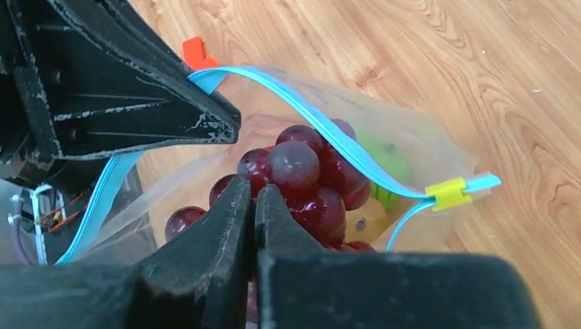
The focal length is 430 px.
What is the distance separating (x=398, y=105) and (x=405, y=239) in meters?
0.139

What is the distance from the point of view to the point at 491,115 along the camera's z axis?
1.373 ft

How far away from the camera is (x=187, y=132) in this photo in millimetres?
200

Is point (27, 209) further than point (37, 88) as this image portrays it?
Yes

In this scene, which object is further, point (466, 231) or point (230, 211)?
point (466, 231)

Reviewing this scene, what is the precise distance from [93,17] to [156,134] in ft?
0.201

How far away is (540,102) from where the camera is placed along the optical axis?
0.411 m

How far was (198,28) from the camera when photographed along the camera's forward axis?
0.562 metres

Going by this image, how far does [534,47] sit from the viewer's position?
0.431 m

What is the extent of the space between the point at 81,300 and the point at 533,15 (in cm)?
51.6

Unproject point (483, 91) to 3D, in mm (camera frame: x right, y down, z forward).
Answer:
(189, -73, 430)

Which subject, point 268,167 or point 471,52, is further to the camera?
point 471,52

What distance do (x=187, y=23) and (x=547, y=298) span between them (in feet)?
1.642

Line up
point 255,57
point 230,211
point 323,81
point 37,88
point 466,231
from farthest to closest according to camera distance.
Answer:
point 255,57
point 323,81
point 466,231
point 37,88
point 230,211

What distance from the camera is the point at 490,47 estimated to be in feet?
1.456

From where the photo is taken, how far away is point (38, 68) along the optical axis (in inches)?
6.16

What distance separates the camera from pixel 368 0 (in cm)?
50.5

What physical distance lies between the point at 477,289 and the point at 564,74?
462 millimetres

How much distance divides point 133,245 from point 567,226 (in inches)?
16.31

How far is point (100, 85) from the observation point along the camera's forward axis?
0.177 meters

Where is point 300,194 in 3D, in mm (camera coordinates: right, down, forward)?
(4, 11, 162)

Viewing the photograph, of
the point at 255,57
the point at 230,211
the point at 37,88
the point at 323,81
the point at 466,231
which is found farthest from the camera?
the point at 255,57

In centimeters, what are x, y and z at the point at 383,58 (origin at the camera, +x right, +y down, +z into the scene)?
(10.1, -11.7, 47.2)
